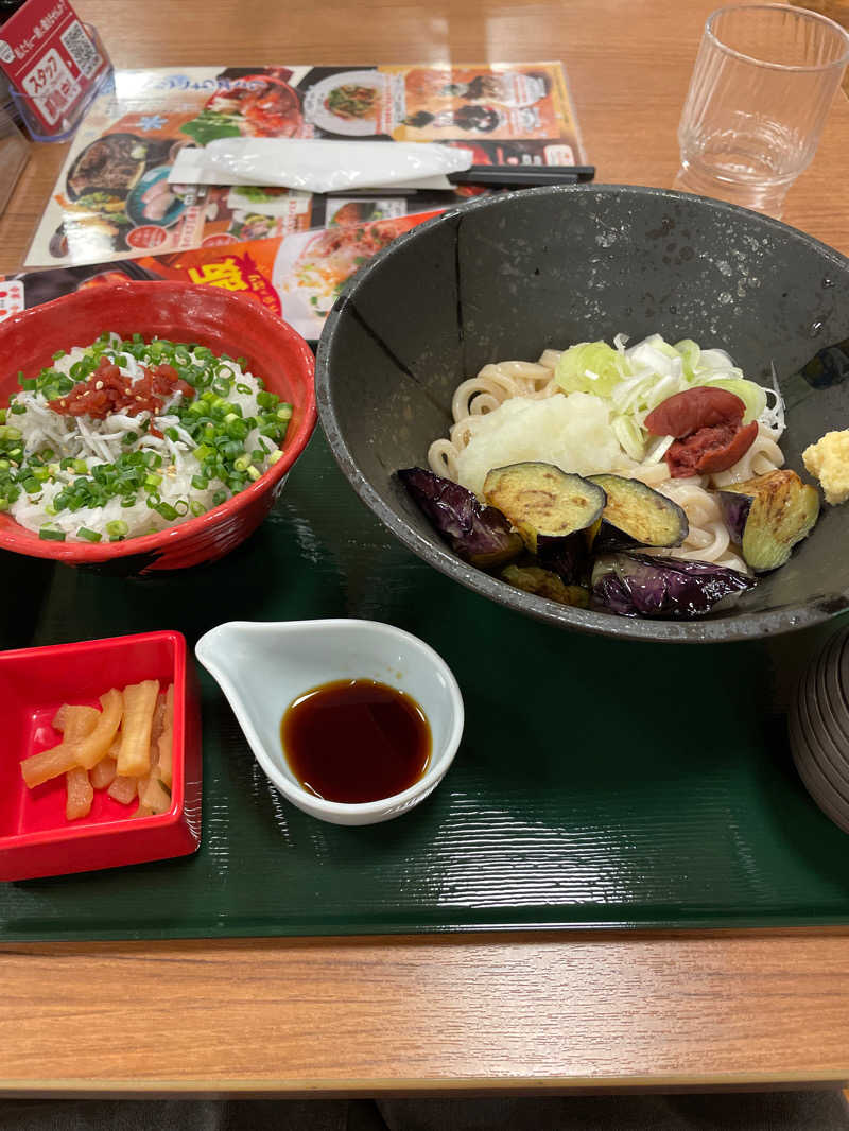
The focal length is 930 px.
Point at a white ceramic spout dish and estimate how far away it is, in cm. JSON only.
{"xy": [317, 663], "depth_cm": 34.9}
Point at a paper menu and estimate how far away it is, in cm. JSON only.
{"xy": [280, 103], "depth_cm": 60.0}
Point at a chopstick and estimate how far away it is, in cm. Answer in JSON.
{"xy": [494, 178], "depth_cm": 53.6}
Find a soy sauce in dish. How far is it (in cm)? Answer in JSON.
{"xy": [356, 741], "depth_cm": 33.7}
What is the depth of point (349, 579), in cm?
38.5
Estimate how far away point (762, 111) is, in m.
0.526
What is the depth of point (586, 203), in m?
0.386
